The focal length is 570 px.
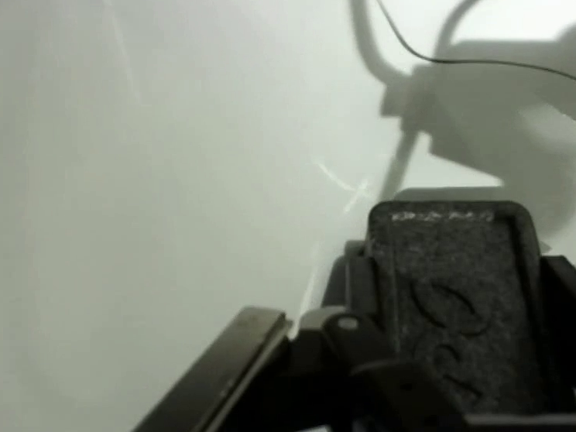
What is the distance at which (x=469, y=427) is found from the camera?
8.2 cm

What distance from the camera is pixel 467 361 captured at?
5.42 inches

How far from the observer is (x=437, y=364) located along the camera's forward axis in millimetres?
138

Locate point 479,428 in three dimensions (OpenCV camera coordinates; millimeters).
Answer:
(31, 35, 89)

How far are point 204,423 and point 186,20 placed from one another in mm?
234

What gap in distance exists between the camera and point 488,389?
0.438 feet

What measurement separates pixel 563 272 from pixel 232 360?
3.60 inches

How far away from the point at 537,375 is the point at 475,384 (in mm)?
16

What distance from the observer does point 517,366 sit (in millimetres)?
136

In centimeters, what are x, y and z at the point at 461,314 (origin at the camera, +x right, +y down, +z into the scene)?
(4.6, 2.6, 14.5)

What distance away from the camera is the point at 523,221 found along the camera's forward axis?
6.23 inches

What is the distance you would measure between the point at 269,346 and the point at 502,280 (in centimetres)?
7.3

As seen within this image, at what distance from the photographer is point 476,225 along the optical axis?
16.0 cm

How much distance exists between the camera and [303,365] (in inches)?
4.55

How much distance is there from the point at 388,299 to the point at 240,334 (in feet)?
0.16

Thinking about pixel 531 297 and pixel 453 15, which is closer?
pixel 531 297

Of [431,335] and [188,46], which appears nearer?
[431,335]

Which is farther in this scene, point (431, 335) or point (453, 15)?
point (453, 15)

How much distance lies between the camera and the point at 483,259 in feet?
0.51

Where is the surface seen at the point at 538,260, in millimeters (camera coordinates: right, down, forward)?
(71, 13, 153)
